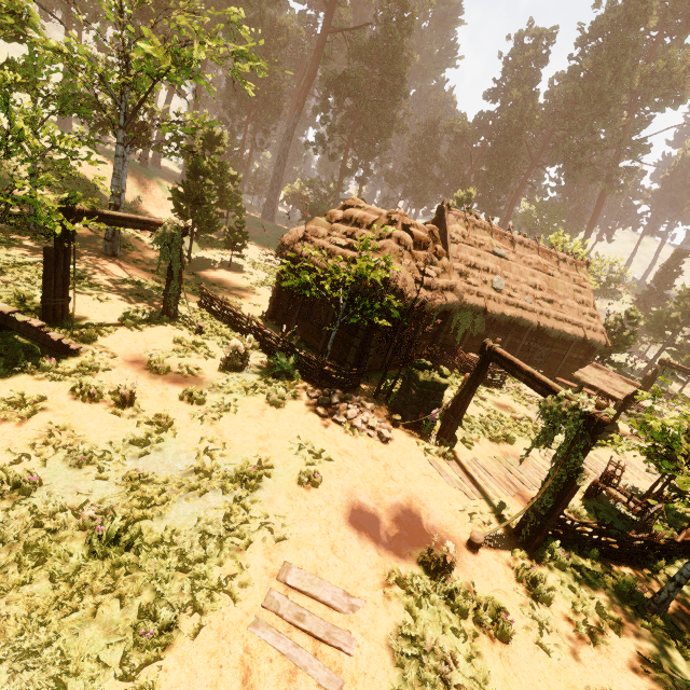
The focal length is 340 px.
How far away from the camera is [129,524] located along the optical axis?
5.37 metres

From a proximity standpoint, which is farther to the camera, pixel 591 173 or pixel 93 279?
pixel 591 173

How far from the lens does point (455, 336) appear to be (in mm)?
19297

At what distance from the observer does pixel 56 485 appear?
5.66 meters

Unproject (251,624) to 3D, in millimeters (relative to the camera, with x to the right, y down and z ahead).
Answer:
(-1295, 3884, 4789)

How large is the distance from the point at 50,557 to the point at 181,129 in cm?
1944

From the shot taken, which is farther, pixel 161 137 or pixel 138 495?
pixel 161 137

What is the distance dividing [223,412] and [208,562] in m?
4.09

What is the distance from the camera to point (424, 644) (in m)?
5.08

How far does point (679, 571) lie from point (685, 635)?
119 cm

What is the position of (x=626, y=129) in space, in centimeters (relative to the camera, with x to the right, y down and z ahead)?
(4367, -3331, 5344)

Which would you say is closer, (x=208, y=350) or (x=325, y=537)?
(x=325, y=537)

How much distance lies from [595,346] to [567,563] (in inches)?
748

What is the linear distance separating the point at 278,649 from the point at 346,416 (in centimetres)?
620

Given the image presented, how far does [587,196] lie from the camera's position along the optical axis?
62.5 metres

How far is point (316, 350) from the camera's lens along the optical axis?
15445mm

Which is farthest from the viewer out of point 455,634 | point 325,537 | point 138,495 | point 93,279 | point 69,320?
point 93,279

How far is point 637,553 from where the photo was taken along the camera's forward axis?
8.45 meters

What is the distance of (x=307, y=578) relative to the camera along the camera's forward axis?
5.59 m

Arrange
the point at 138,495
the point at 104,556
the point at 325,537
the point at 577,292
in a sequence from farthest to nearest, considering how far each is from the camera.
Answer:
the point at 577,292
the point at 325,537
the point at 138,495
the point at 104,556

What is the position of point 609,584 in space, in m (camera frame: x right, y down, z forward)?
(5.88, 5.33, 7.66)

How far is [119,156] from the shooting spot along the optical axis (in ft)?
53.2

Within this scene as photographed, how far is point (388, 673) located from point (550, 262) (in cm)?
2434
